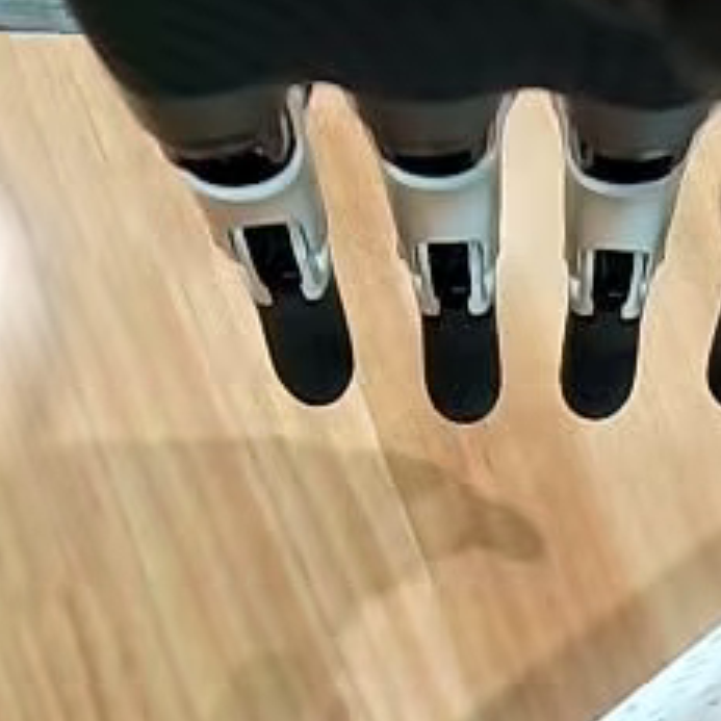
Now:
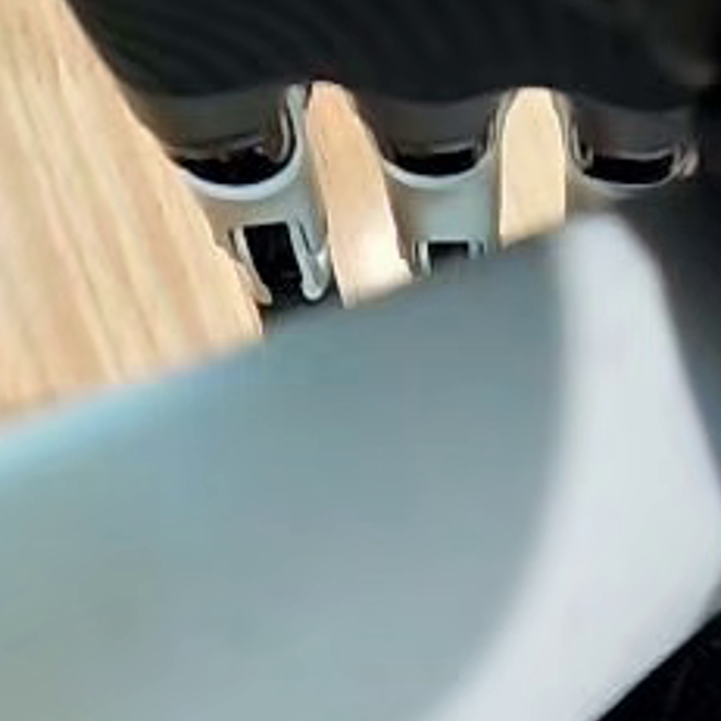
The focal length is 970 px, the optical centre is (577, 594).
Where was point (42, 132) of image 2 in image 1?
[206, 329]
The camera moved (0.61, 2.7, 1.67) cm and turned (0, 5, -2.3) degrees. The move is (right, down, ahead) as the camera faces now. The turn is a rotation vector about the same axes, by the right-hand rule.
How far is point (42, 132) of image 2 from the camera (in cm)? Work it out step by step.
Same point in image 1: (206, 329)
Lens distortion: small
With the camera's turn undone = (206, 329) rotated by (0, -5, 2.3) degrees = (117, 302)
Shift in y = 302 - 132 = 170 px
Pixels from centre = 302 - 594 = -292 px
Depth = (focal length * move down - pixels from centre * move ahead) / shift = (970 * 2.7 - (-292) * 1.67) / 170 = (2619 - (-487.64)) / 170 = 3106.64 / 170 = 18.3 cm
